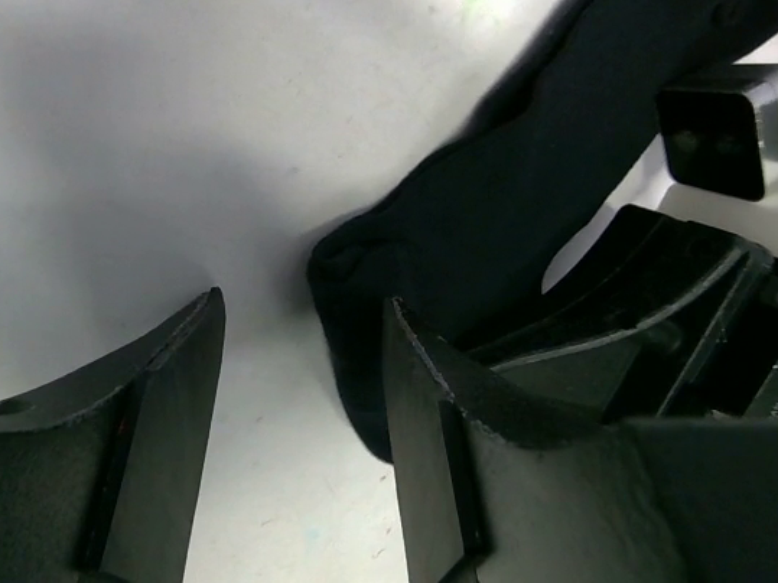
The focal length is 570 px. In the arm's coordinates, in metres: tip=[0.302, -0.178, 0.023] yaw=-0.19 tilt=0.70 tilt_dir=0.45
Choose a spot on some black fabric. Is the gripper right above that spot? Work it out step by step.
Black fabric: at (462, 240)
Where the gripper would land: (274, 282)
Error right in the image: about 0.068 m
Error up in the image: about -0.002 m
Image right, in the arm's axes = (cos(yaw), sin(yaw)) = (cos(-0.19), sin(-0.19)) = (0.982, -0.189)
Image up, in the arm's axes = (-sin(yaw), cos(yaw)) = (0.189, 0.982)
Move = error right * image right + error up * image up = 0.068 * (0.982, -0.189) + (-0.002) * (0.189, 0.982) = (0.066, -0.015) m
Goal = tip + move = (0.302, -0.178) + (0.066, -0.015) = (0.368, -0.193) m
Distance to move = sqrt(0.066^2 + (-0.015)^2) = 0.068 m
Lined up (within 0.02 m)? 0.068 >= 0.02, so no
